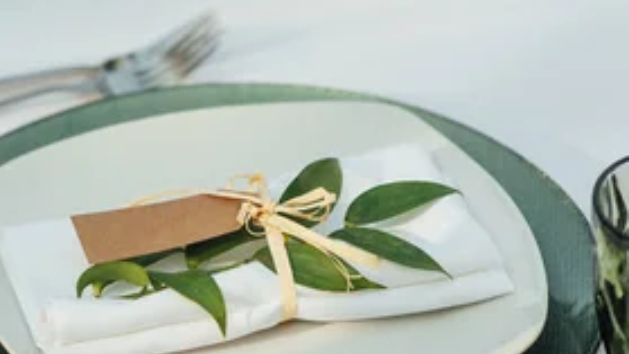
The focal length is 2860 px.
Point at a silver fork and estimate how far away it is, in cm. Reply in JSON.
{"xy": [19, 91], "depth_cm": 147.2}
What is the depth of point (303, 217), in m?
1.255
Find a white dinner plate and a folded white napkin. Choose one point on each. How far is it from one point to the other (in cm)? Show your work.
White dinner plate: pixel (291, 350), depth ≈ 121.6 cm
Folded white napkin: pixel (249, 285), depth ≈ 122.0 cm
Offset across the image ≈ 3.3 cm
Depth offset = 122.0 − 121.6 = 0.4 cm
Distance = √(offset across the image² + depth offset²) = √(3.3² + 0.4²) = 3.3 cm
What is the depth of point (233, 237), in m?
1.248
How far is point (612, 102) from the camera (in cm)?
144.4
